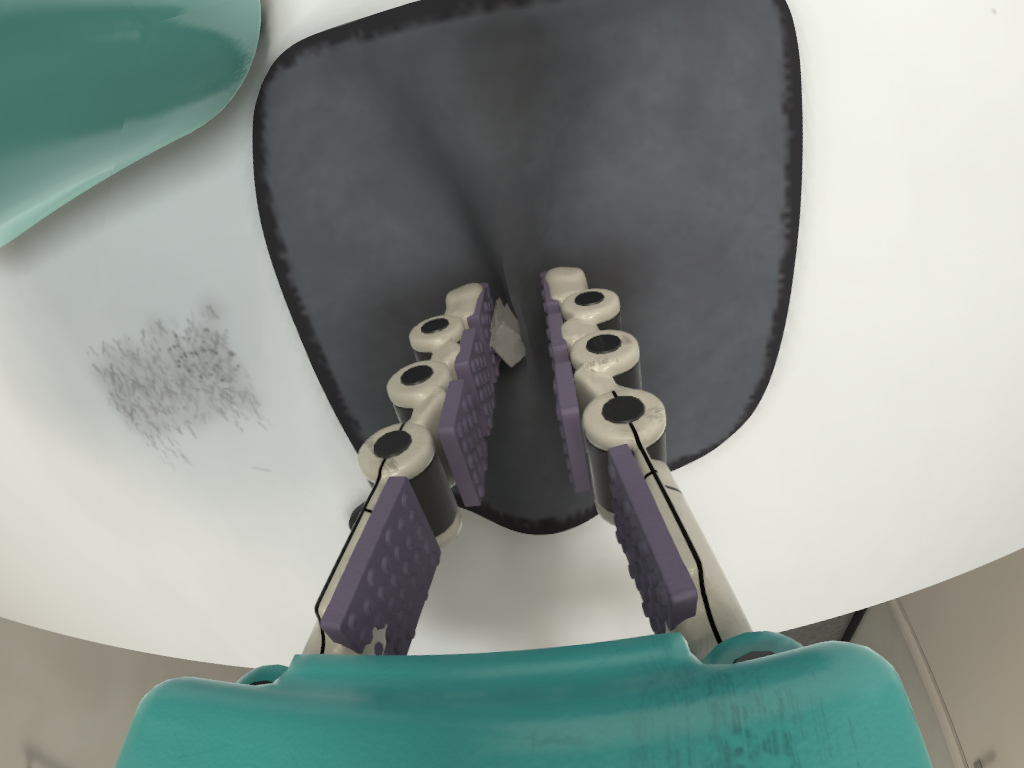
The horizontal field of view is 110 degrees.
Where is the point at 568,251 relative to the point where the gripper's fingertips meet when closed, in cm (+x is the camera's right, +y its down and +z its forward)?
(1.4, -2.6, 0.5)

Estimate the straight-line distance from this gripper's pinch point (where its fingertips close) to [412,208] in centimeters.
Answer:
4.9

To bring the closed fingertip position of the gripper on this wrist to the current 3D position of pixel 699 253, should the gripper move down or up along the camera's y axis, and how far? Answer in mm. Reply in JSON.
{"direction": "up", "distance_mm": 27}

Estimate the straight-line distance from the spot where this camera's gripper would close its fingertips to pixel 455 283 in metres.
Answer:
0.029

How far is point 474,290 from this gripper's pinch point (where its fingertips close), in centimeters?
2.0

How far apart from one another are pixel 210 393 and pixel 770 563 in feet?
0.887

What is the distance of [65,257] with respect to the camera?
156 millimetres

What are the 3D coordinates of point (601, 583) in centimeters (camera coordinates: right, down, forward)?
(4.4, 9.7, 24.5)

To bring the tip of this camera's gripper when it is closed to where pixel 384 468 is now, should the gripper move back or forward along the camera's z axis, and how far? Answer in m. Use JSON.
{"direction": "back", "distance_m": 0.056}

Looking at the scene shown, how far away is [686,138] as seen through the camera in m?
0.134

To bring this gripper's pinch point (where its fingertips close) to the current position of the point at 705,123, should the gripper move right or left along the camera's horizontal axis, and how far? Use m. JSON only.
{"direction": "right", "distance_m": 0.052}

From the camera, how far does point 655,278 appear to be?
158mm

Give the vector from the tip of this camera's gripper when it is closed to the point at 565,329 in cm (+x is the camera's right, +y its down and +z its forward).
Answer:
(1.0, 0.0, -2.6)

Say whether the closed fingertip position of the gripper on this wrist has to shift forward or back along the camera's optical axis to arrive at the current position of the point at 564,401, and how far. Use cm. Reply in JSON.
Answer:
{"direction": "back", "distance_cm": 4.9}

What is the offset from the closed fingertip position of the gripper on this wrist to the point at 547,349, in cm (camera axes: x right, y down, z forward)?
(0.9, 0.2, 2.0)

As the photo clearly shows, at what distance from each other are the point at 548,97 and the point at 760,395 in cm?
12.6

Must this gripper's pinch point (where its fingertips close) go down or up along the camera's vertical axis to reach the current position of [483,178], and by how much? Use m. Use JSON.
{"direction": "up", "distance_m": 0.038}

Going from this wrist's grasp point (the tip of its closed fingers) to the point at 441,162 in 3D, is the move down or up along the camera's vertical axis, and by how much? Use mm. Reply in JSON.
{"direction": "up", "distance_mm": 45}

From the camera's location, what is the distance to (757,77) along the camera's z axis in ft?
0.399

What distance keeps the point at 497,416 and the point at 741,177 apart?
0.109 metres
